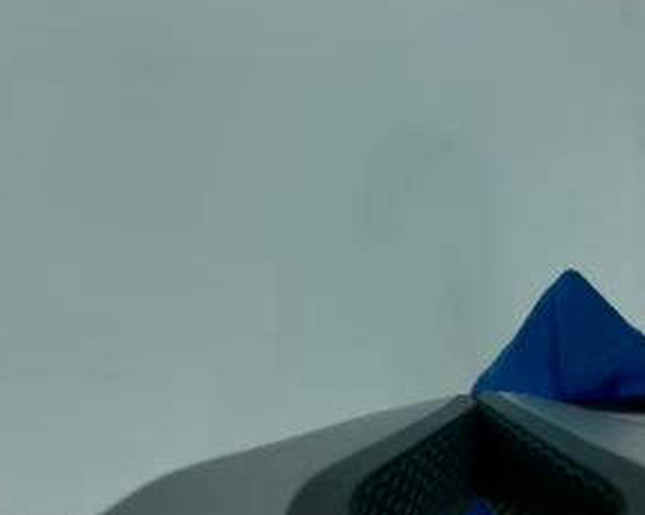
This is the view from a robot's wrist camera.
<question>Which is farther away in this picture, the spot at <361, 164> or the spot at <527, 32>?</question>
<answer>It's the spot at <527, 32>.</answer>
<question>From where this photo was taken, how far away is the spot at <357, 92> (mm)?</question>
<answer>413 mm.</answer>
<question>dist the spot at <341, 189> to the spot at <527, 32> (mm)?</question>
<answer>Roughly 490 mm.</answer>
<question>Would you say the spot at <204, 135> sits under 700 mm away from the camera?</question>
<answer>Yes.</answer>
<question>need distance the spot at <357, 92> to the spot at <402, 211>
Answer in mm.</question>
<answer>roughly 164 mm</answer>
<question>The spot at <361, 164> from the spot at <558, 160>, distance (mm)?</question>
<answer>Roughly 361 mm.</answer>
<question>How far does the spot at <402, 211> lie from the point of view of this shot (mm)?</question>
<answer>Around 414 mm.</answer>
